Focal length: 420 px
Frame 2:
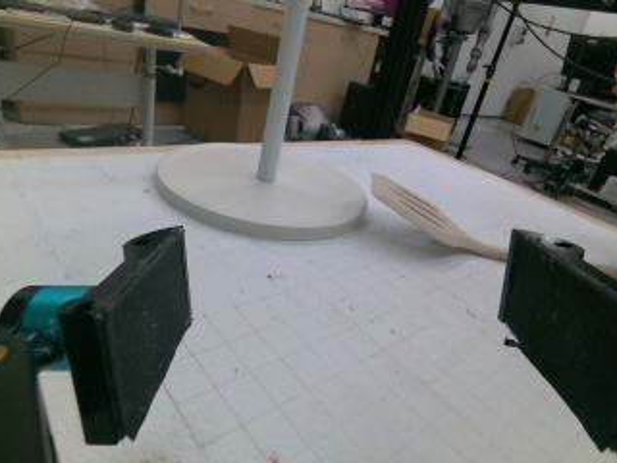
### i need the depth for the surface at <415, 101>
Around 3.69 m

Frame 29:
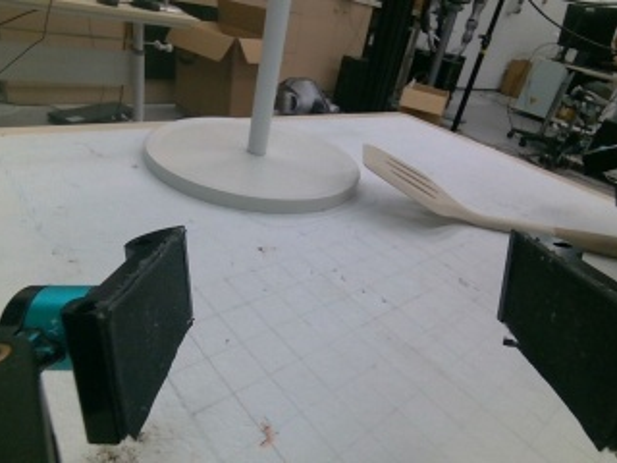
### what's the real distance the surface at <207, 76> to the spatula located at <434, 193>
Around 2.18 m

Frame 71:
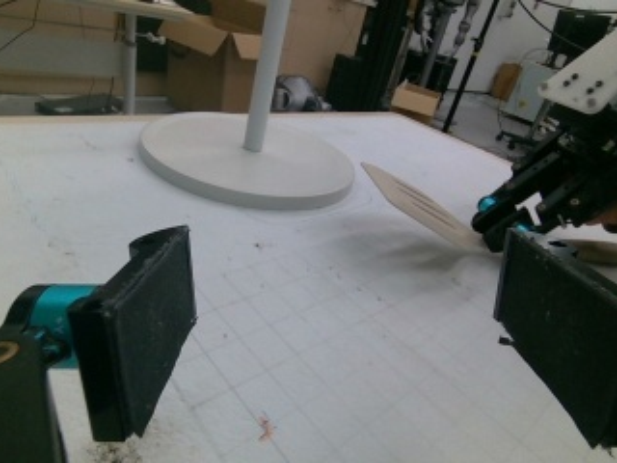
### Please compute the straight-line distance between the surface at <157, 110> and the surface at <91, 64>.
Around 0.60 m

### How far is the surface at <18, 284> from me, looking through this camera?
Around 0.21 m

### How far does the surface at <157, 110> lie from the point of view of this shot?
Around 2.37 m

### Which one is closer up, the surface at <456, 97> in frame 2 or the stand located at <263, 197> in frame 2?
The stand located at <263, 197> in frame 2

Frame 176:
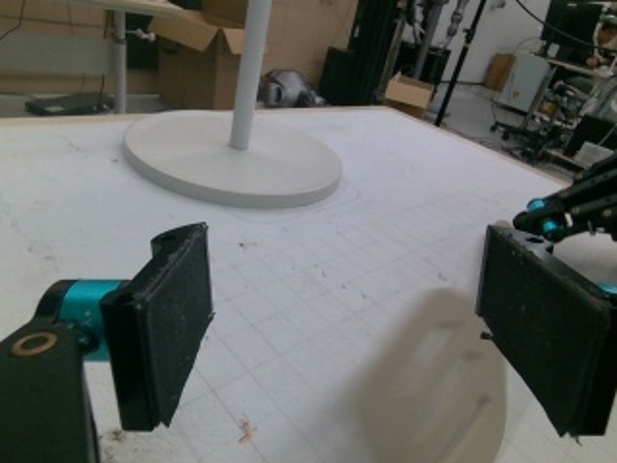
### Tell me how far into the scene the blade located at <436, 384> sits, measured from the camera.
Around 0.22 m

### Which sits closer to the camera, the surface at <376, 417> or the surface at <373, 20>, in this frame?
The surface at <376, 417>

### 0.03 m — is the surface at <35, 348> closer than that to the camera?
No

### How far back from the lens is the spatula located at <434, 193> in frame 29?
Around 0.38 m

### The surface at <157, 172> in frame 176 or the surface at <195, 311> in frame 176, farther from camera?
The surface at <157, 172> in frame 176

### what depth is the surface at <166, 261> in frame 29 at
Around 0.09 m

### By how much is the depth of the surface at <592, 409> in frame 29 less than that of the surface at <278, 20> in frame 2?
2.71 m

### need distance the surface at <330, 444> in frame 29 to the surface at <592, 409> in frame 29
Around 0.12 m

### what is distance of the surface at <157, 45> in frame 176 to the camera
Around 2.39 m

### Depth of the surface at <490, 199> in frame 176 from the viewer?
Around 0.46 m

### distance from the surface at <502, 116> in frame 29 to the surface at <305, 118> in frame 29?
Around 4.31 m

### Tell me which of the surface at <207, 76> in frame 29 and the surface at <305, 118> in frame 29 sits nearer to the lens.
The surface at <305, 118> in frame 29

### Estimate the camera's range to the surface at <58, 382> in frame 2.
Around 0.18 m

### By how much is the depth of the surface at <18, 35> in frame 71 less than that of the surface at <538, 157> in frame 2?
2.22 m

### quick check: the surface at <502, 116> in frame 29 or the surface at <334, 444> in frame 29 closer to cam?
The surface at <334, 444> in frame 29

